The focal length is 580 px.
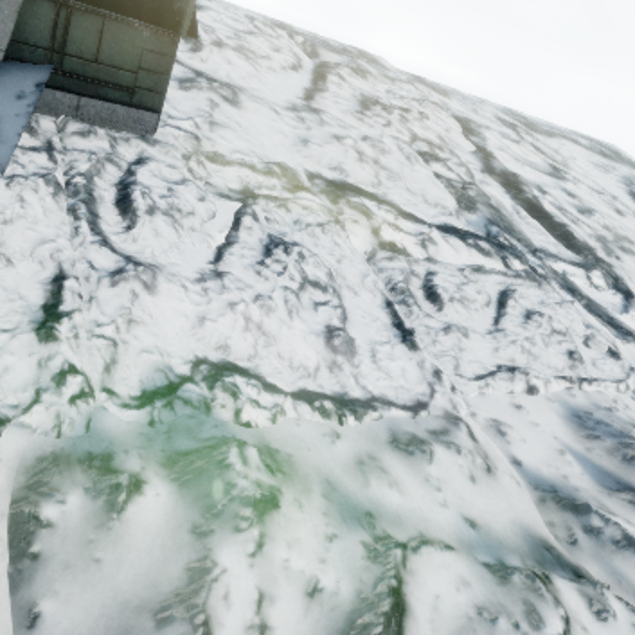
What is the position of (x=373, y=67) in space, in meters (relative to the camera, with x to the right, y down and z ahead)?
(2.97, -13.43, 29.69)

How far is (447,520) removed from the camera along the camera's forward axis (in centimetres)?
797

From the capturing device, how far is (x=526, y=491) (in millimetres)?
9531

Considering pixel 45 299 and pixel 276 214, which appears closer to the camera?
pixel 45 299

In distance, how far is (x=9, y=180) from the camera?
950 centimetres

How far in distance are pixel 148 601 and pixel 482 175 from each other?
68.6 feet

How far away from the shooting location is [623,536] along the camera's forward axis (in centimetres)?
900

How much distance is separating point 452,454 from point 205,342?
4108 millimetres

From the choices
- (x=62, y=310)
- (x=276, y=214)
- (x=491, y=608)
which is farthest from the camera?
(x=276, y=214)

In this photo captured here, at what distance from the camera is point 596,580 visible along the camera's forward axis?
28.0 feet

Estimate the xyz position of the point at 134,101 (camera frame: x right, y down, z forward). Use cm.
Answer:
(-425, -502, 1271)

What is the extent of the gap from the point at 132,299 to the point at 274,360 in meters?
2.44

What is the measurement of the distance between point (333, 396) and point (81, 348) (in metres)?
3.87

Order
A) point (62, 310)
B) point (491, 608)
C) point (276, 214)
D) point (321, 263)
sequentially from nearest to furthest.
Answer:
point (491, 608), point (62, 310), point (321, 263), point (276, 214)

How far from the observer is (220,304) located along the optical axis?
9.65 m

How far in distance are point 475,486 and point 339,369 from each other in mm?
2706

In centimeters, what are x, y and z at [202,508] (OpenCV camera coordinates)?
(-123, 198, 628)

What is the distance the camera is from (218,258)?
35.3 feet

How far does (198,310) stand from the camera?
941 centimetres

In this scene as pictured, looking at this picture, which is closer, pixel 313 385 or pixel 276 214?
pixel 313 385

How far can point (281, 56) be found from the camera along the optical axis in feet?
78.0

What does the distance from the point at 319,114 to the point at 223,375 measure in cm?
1401

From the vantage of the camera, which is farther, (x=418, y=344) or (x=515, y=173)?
(x=515, y=173)
